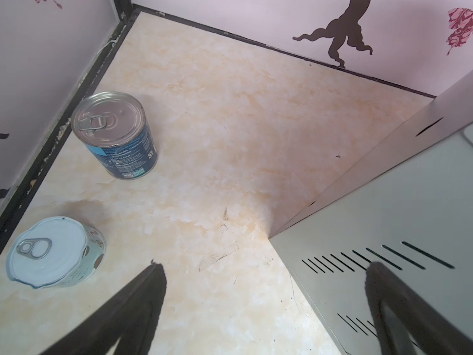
| claw tip to the blue can at pixel (110,128) distance (centimetres) | 29 |
